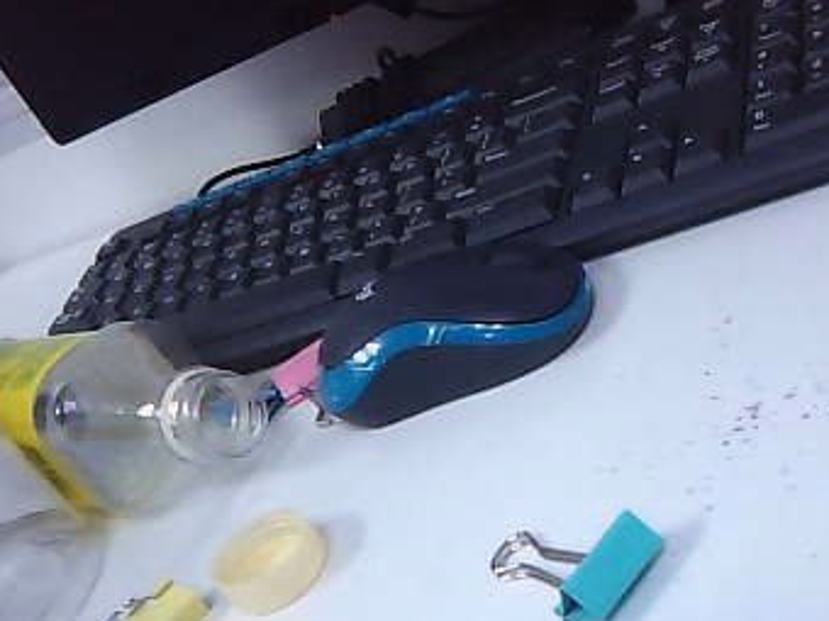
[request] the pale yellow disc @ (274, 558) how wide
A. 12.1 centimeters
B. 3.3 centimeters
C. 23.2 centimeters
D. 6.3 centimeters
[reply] B
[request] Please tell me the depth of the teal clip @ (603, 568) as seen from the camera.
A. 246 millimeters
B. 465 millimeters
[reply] A
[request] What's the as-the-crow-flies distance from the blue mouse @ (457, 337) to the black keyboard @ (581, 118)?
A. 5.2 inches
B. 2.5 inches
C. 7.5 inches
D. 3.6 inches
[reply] A
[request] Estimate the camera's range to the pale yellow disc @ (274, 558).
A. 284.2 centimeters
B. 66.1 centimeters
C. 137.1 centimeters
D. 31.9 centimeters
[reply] D
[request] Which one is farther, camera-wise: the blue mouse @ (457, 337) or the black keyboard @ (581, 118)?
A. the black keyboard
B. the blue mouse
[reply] A
